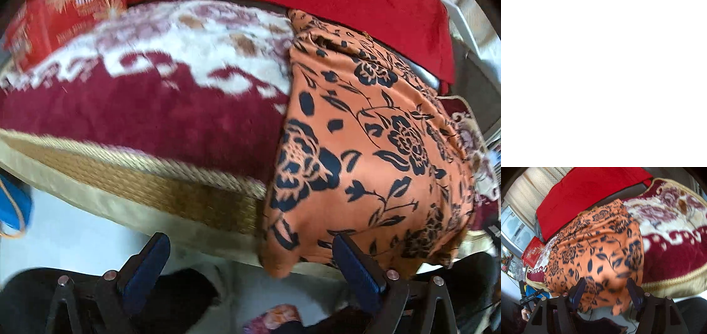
At what distance from the camera does the surface at (572, 306) appear? -> Around 6.2 cm.
At what distance from the camera does the surface at (610, 200) appear? -> Around 45.7 cm.
At what distance from the camera does the surface at (586, 200) appear? -> Around 48.9 cm.
At what distance from the camera does the surface at (566, 216) appear? -> Around 59.7 cm.
